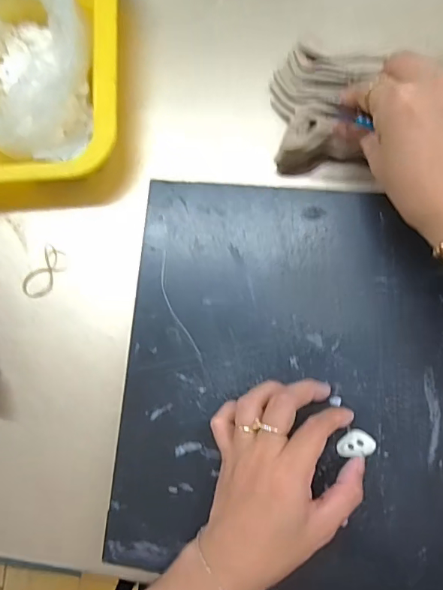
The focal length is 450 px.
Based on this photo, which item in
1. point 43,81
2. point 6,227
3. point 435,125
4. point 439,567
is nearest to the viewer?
point 435,125

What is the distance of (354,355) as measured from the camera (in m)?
0.328

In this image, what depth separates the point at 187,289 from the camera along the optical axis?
351 mm

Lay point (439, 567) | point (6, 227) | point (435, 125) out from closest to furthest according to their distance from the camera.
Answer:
point (435, 125)
point (439, 567)
point (6, 227)

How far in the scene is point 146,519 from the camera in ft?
1.083

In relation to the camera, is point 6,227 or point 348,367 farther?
point 6,227

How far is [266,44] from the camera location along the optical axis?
413 millimetres

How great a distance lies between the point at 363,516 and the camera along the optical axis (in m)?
0.310

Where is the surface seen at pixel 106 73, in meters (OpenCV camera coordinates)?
(-0.089, -0.170, 0.368)

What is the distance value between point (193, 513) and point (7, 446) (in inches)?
7.16

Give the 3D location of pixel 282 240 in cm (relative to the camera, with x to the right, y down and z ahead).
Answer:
(4.6, -4.1, 34.9)

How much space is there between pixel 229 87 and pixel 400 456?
33.6 cm

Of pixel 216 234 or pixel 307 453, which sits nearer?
pixel 307 453

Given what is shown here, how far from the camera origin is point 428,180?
0.270 meters

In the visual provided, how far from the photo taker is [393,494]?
12.21 inches

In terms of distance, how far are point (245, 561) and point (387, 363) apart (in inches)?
6.57

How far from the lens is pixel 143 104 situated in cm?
41.4

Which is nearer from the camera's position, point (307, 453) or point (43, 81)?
point (307, 453)

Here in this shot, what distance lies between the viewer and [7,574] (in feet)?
3.473

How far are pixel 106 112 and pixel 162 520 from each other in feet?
1.034

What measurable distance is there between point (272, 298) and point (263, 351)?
0.134 feet

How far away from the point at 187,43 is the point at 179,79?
31mm

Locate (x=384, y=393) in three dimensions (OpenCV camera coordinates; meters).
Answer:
(0.118, 0.071, 0.321)
